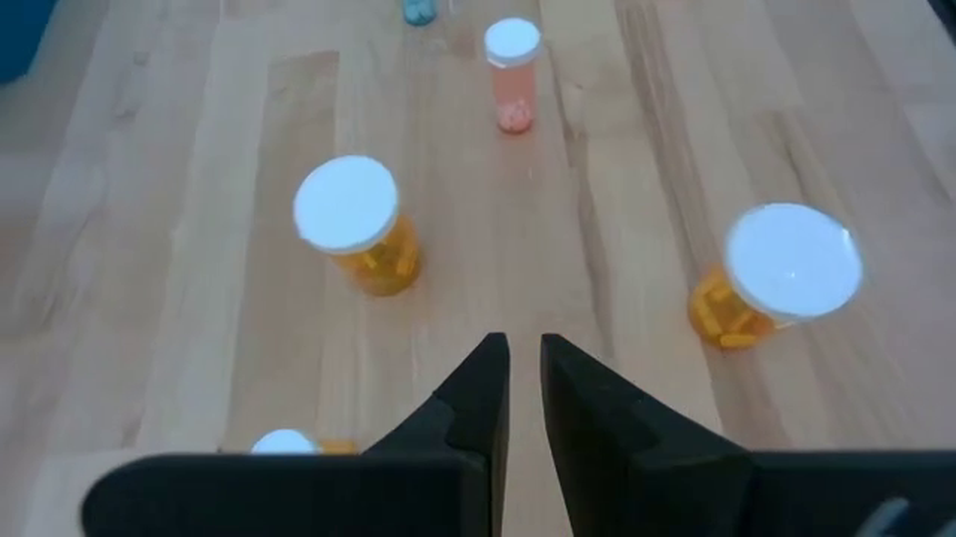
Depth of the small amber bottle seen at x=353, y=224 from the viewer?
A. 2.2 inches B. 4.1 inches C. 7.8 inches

C. 7.8 inches

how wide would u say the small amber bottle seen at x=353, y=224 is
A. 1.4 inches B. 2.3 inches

A. 1.4 inches

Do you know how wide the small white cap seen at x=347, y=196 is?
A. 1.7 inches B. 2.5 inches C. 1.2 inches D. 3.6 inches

A. 1.7 inches

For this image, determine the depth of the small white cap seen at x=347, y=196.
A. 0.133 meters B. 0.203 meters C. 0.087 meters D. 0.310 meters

B. 0.203 meters

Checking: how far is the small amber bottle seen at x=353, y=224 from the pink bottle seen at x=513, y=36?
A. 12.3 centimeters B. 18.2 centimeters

A. 12.3 centimeters

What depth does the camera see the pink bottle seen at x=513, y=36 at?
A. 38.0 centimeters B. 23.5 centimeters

B. 23.5 centimeters

